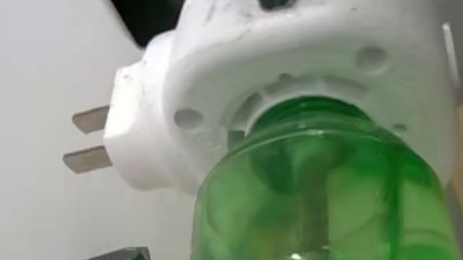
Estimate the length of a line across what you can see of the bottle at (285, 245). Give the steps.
True span ≈ 4.1 cm
Endpoints: (193, 245), (455, 245)
Span in pixels = 455 - 193 = 262 px
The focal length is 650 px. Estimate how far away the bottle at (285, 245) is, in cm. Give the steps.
Depth = focal length × true span / span in pixels = 650 × 4.1 / 262 = 10.2 cm
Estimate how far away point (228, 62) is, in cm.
10.3
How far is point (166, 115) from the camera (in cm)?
11.2
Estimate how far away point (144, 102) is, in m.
0.120
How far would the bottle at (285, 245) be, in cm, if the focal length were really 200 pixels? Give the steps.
Depth = focal length × true span / span in pixels = 200 × 4.1 / 262 = 3.1 cm
